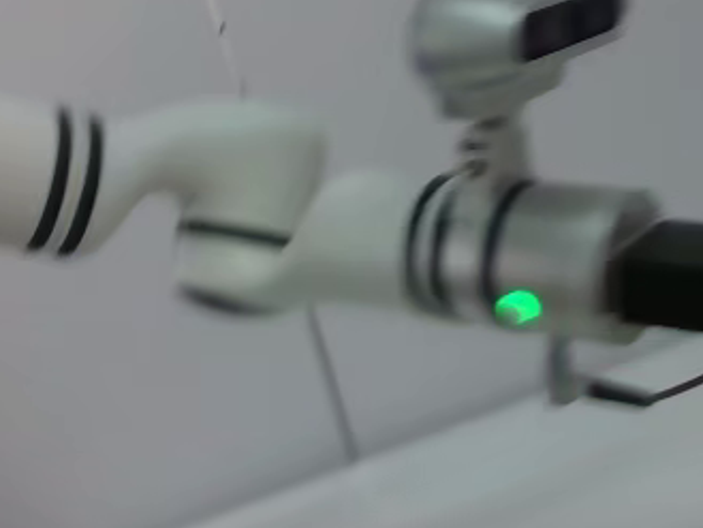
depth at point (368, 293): 550 mm
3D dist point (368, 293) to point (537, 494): 254 mm
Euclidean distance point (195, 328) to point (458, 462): 204 mm
